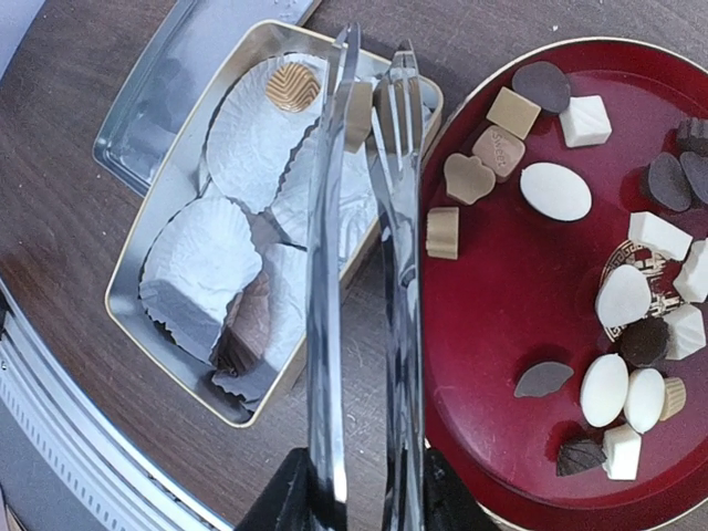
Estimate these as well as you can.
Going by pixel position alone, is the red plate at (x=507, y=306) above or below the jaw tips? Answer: above
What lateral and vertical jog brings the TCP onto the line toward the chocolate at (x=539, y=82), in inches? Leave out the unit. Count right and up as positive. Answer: [3.7, 4.2]
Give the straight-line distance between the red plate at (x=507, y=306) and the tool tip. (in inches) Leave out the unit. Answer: 5.1
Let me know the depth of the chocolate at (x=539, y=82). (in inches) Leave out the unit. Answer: 6.7
